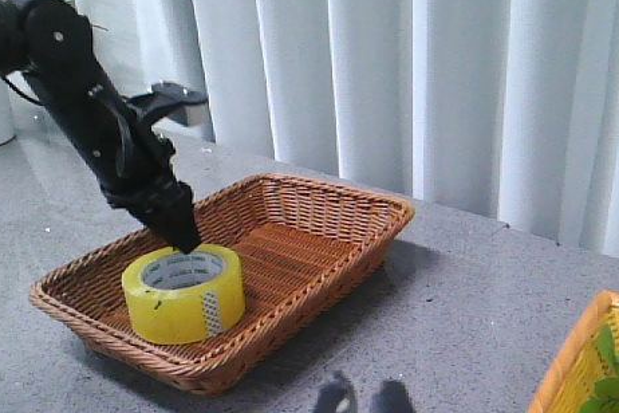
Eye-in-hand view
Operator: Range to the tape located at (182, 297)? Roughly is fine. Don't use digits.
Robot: Fifty-eight centimetres.
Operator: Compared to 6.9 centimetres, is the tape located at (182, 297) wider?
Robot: Yes.
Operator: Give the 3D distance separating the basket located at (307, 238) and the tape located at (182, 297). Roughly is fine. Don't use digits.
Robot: Twenty-three centimetres.
